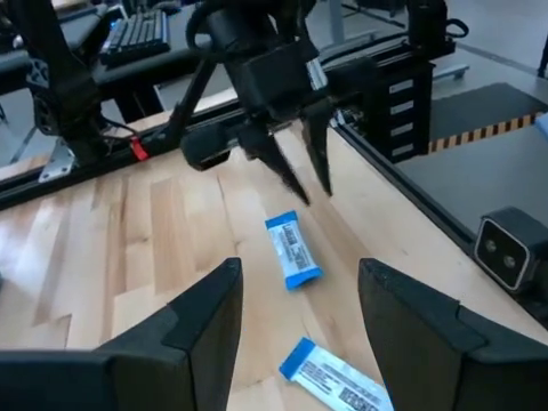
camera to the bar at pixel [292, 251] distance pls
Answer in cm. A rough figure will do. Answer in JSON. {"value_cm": 35}
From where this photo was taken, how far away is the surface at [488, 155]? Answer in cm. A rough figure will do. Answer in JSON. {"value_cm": 175}
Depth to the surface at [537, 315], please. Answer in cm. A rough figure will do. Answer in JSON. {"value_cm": 26}
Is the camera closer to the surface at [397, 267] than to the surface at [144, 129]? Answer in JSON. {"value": true}
